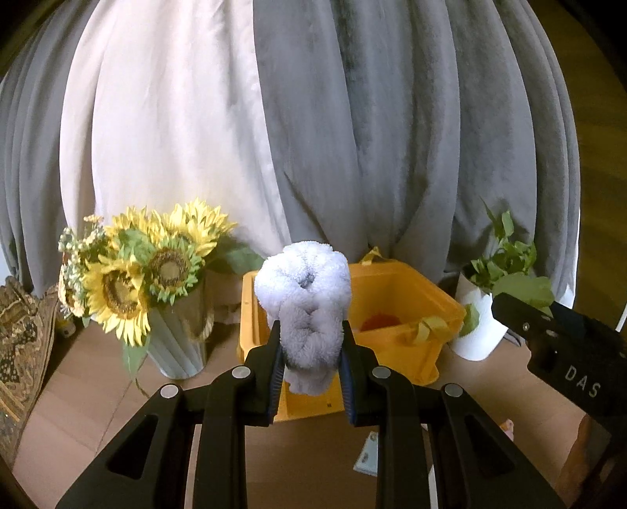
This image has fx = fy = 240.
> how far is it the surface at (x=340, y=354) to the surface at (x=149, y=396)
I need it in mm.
~367 millimetres
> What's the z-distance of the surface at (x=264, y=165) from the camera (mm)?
~411 millimetres
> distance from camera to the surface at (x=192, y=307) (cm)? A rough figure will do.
~29 centimetres
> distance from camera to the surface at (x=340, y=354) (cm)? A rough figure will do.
~10 centimetres
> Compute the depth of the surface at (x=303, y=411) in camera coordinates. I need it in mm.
~280 millimetres
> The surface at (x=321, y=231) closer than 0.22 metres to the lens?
No
